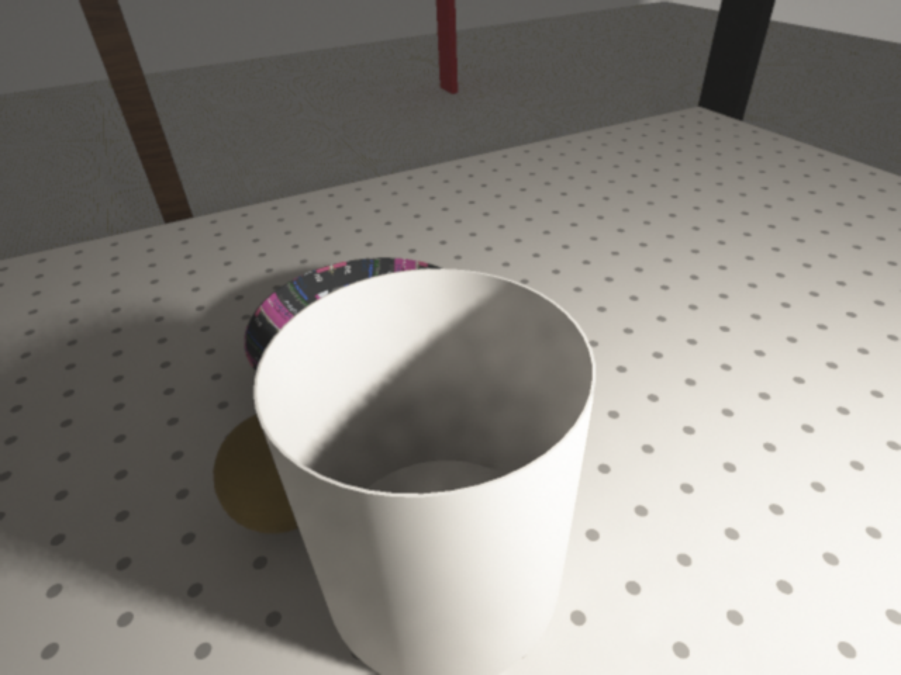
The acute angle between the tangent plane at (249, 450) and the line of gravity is 68 degrees.
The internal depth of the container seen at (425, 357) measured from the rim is 13.6 centimetres.
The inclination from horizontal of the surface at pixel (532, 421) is 90 degrees.
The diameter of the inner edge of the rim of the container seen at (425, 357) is 12.5 centimetres.
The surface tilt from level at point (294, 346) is 90 degrees.
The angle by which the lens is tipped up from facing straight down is 52 degrees.
